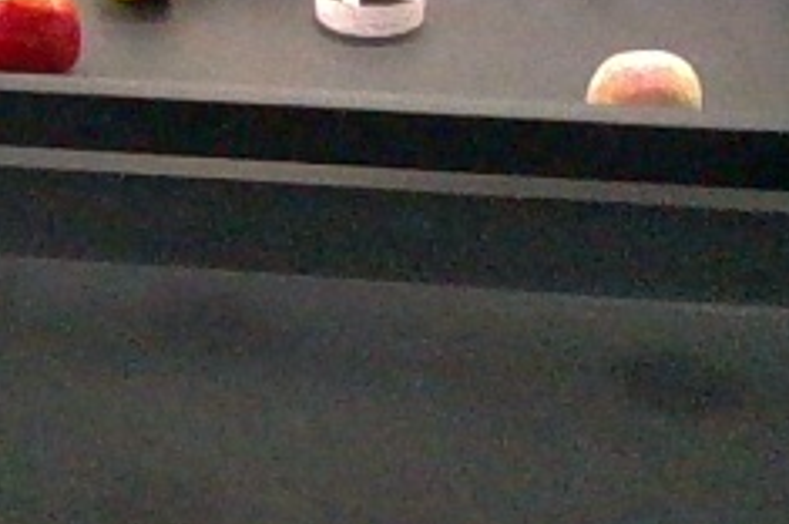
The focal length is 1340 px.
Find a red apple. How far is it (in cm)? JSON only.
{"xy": [25, 25], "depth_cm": 103.9}
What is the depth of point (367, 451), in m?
0.71
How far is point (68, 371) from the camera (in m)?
0.77
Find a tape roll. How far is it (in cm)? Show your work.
Position in the image: (360, 1)
Endpoints: (317, 1), (424, 1)
Span in pixels = 424 - 317 = 107 px
True span ≈ 9.2 cm
Distance from the camera = focal length * true span / span in pixels = 1340 * 9.2 / 107 = 115.2 cm
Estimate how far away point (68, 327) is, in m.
0.80
